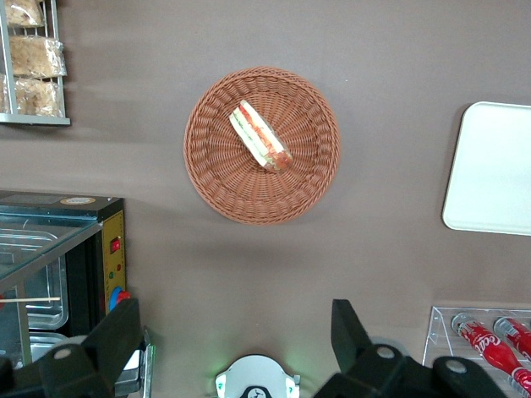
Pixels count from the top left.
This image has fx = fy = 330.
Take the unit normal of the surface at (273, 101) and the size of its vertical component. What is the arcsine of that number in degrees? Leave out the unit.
89

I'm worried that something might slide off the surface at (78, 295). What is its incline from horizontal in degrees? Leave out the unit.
2

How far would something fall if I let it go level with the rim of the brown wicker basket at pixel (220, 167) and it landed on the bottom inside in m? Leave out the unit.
0.044

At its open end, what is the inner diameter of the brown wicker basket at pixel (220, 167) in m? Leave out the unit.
0.274

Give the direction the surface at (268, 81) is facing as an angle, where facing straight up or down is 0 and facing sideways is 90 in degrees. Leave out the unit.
60

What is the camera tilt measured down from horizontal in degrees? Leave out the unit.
78

